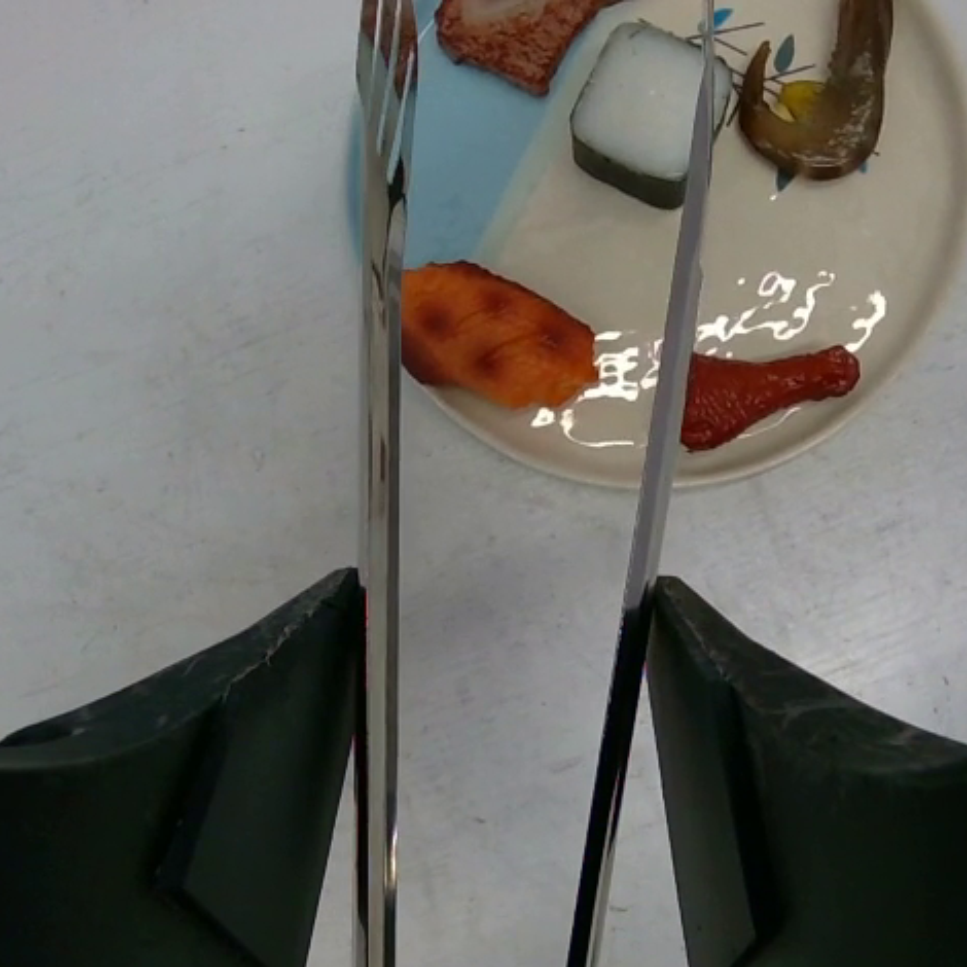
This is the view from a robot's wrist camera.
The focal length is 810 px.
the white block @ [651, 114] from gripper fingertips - 172 millimeters.
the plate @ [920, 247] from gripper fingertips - 204 millimeters.
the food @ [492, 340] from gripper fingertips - 127 millimeters.
